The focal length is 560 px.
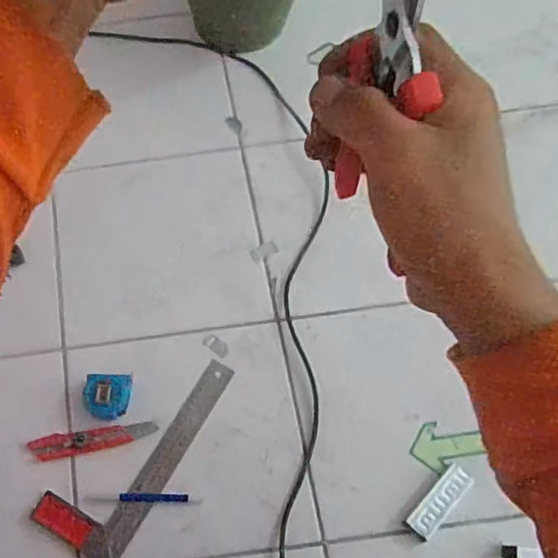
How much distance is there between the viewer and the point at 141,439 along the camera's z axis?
0.678 m

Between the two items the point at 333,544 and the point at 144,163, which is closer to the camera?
the point at 333,544

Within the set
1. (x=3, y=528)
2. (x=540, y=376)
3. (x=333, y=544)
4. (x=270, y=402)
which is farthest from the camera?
(x=270, y=402)

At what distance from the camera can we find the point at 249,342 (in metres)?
0.767

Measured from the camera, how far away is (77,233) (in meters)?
0.799

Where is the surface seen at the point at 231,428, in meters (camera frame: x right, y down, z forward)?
(-0.062, 0.193, 0.702)

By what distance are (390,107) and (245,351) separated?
528mm

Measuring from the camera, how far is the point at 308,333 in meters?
0.776

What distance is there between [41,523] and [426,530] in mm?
465

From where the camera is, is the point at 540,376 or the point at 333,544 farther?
the point at 333,544

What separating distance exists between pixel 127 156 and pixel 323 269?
0.361 meters

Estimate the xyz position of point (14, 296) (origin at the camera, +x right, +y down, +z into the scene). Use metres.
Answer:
(-0.368, 0.021, 0.731)

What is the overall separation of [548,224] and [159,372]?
70.1 cm

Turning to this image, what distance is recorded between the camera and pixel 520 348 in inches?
10.34

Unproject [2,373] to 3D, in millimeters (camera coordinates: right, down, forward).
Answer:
(-362, 120, 672)

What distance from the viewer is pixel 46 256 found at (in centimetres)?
77.6

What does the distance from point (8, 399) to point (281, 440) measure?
359mm

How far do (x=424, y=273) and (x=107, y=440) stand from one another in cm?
52.6

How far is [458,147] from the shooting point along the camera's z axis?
264 millimetres

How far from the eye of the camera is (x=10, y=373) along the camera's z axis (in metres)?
0.676

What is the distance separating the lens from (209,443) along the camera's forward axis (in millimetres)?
688

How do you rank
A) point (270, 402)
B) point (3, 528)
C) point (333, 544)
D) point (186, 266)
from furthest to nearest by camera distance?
point (186, 266)
point (270, 402)
point (333, 544)
point (3, 528)

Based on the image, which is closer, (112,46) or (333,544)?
(333,544)
